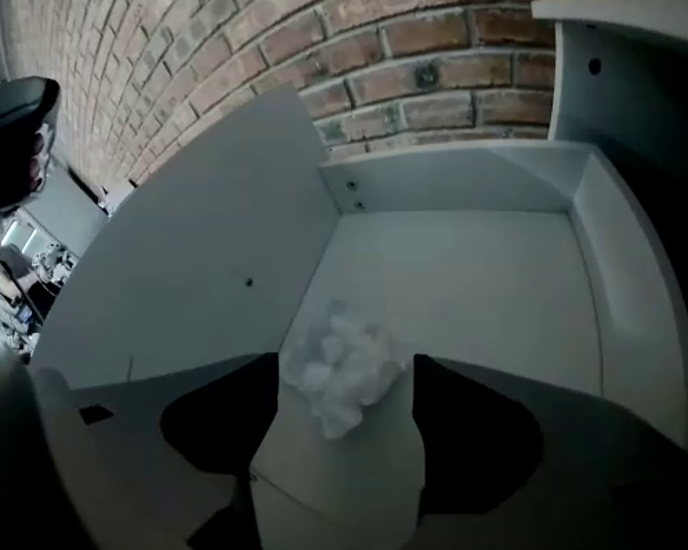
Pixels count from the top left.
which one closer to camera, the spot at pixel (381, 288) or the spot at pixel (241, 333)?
The spot at pixel (241, 333).

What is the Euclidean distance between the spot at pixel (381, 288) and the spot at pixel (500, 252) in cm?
11.8 centimeters.

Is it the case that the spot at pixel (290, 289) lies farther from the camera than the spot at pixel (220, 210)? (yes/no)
Yes.

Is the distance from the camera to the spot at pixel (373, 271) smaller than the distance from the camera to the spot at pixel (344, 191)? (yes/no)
Yes.

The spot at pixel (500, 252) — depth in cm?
16.7 centimeters.

